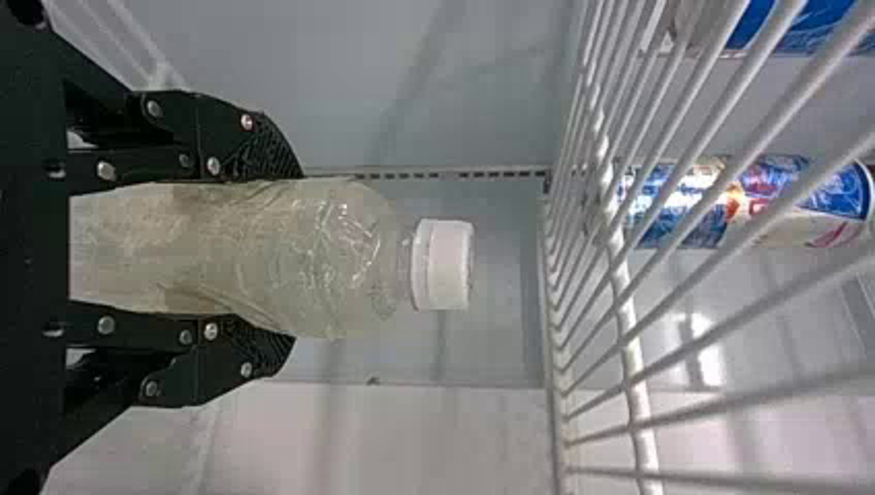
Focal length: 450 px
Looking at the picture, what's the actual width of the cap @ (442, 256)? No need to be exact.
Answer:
2 cm
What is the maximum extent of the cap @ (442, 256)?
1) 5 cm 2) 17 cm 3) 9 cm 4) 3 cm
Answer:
4
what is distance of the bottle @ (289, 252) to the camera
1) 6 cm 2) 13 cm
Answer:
2
